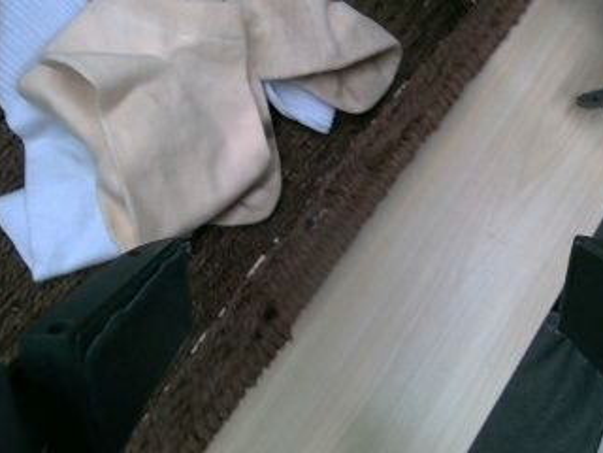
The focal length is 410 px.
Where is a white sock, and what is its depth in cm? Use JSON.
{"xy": [48, 214], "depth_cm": 21.0}
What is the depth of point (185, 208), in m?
0.20
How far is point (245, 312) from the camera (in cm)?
18.2
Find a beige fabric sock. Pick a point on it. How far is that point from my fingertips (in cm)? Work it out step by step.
Where the fingertips would meet: at (370, 253), depth: about 11.4 cm
Beige fabric sock: at (142, 78), depth: about 18.9 cm
Ahead = object depth - fingertip depth = 18.9 - 11.4 = 7.5 cm
Right of the fingertips: about -10.0 cm
Down from the fingertips: about -7.7 cm
Straight-line distance = sqrt(ahead^2 + right^2 + down^2) = sqrt(7.5^2 + (-10.0)^2 + (-7.7)^2) = 14.7 cm
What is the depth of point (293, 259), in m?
0.18
